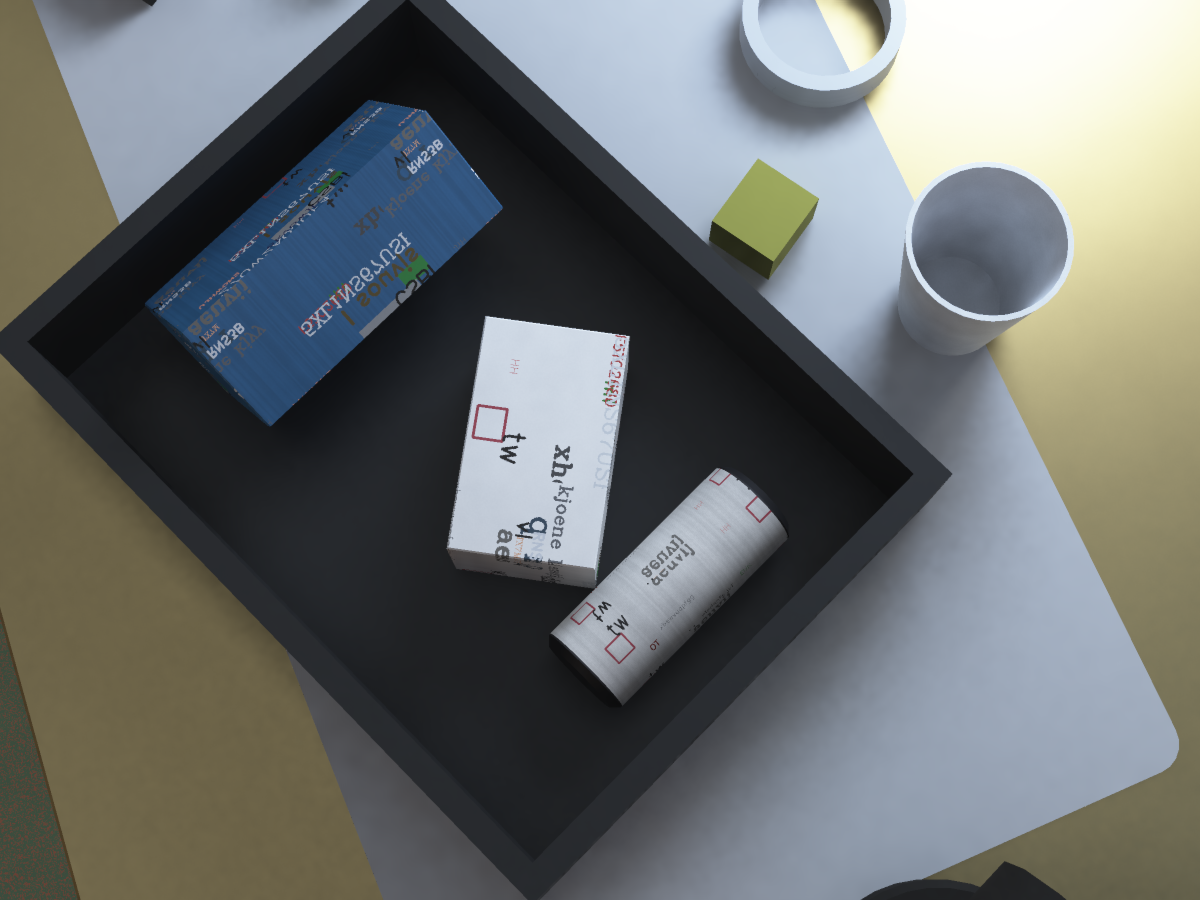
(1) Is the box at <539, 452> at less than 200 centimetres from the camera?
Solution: Yes
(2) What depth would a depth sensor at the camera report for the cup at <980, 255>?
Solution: Looks like 102.3 centimetres.
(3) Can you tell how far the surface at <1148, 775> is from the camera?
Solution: 97.4 centimetres or so.
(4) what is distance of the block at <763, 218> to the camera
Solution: Maybe 101.0 centimetres.
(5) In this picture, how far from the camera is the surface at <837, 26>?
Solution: That's 107.1 centimetres.
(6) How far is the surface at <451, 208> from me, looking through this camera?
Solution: Close to 95.1 centimetres.
